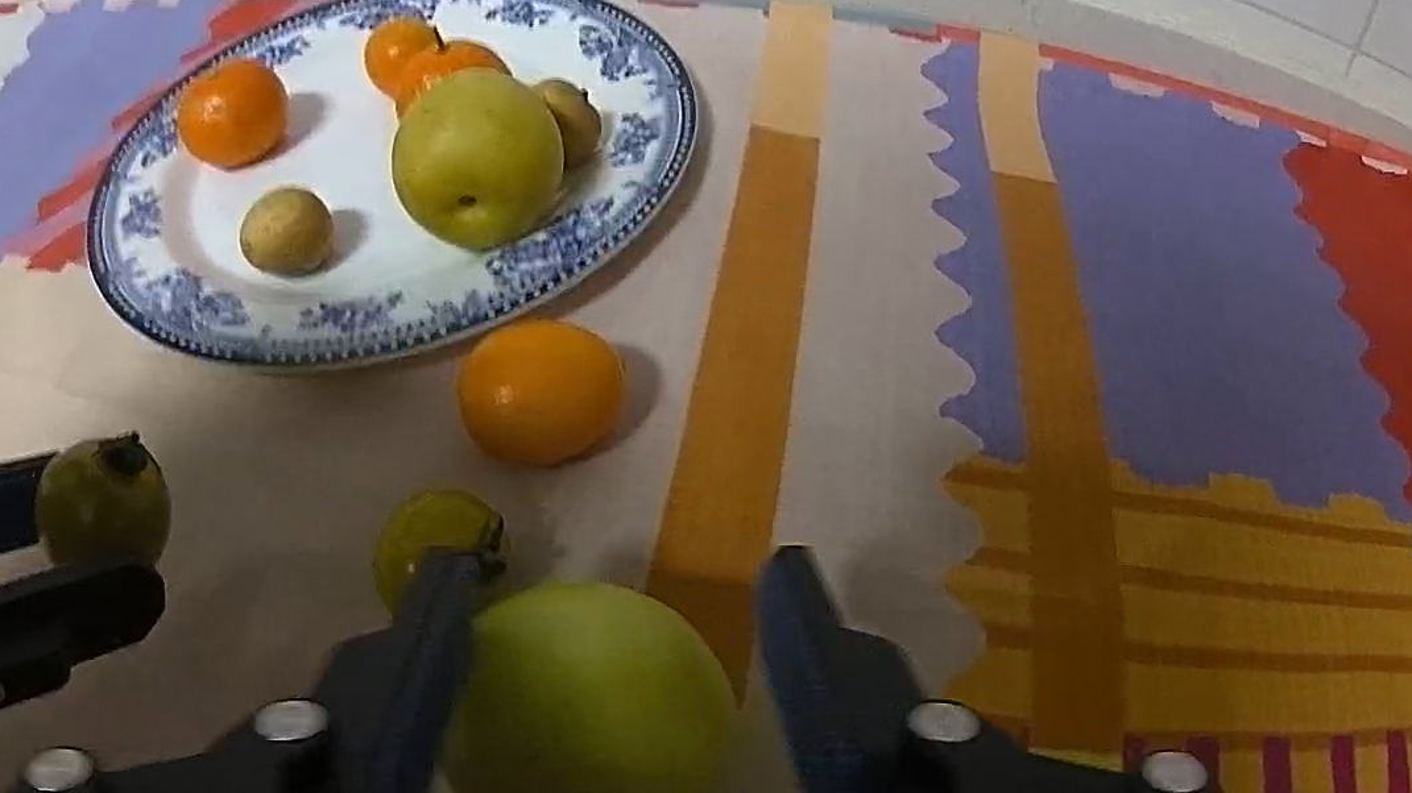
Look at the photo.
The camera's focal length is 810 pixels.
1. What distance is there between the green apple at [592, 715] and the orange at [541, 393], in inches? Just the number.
3.3
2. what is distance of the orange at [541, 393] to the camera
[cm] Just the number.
17.5
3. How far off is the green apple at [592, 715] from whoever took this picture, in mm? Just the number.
103
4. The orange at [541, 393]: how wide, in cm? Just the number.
3.9
